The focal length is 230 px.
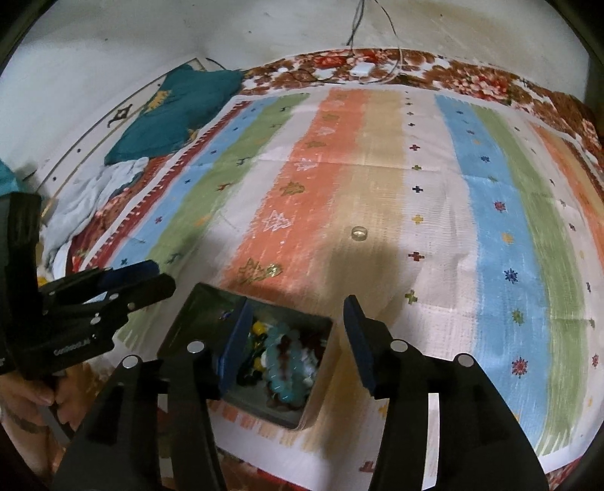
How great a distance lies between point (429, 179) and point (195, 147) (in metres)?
0.596

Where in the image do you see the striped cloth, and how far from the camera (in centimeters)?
[491,227], 23.8 centimeters

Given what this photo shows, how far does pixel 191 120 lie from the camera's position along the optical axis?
2.047 feet

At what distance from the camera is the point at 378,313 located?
220mm

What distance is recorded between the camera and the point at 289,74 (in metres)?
0.762

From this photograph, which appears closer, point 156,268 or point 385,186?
point 156,268

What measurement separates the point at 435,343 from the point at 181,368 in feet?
0.698

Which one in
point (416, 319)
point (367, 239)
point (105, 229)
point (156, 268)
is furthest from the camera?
point (105, 229)

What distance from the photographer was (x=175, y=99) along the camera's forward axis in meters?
0.688

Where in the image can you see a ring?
(359, 232)

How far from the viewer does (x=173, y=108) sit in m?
0.639

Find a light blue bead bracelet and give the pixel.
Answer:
[289, 372]

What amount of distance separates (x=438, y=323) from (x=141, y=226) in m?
0.538

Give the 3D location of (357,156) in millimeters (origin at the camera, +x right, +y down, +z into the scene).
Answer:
(100, -162, 381)

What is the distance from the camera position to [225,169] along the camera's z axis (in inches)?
17.77

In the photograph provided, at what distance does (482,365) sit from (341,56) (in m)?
1.094

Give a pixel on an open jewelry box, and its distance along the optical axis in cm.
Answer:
(321,382), 15.2 cm

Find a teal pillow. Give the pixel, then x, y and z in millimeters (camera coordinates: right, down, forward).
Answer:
(177, 110), at (-434, -485, 630)

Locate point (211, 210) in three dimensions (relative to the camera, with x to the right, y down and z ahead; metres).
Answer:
(-0.155, -0.064, 0.378)

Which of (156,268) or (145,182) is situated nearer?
(156,268)

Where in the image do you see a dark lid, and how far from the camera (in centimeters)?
(204, 314), 21.1 centimeters

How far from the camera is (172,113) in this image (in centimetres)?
62.0

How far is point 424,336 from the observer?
0.619 ft
